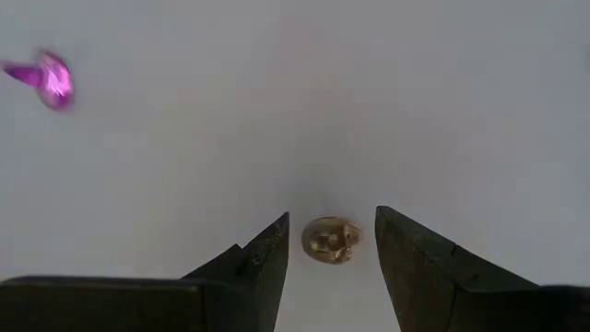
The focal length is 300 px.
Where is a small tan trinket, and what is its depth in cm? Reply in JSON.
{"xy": [331, 241], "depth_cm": 12.3}
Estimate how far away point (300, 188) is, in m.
0.128
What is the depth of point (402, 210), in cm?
12.9
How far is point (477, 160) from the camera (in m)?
0.128
